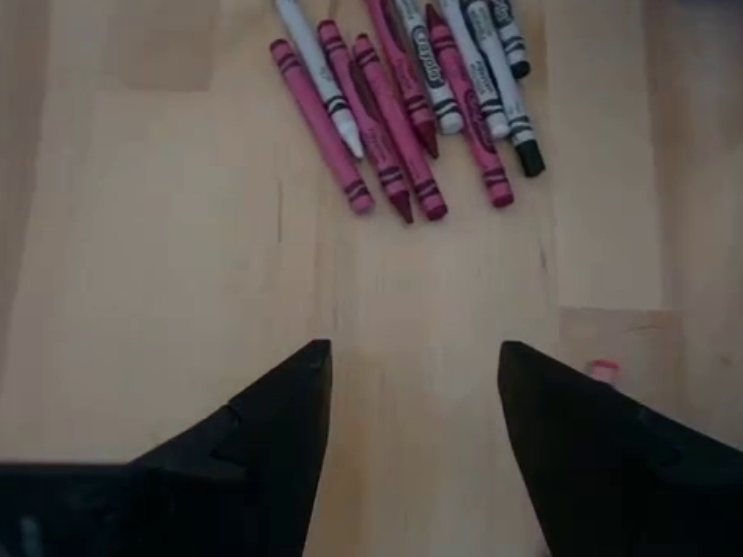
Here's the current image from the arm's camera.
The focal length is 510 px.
Suppose wrapping paper unrolled sideways across the frame reached the pink crayon at (284, 55) first and the silvery-grey crayon at (532, 169) second. Which edge, right or left, did it start at?
A) right B) left
=> B
If a finger tracing straight across the picture must touch the silvery-grey crayon at (532, 169) before the pink crayon at (284, 55), does it start from the right or left?
A) right B) left
=> A
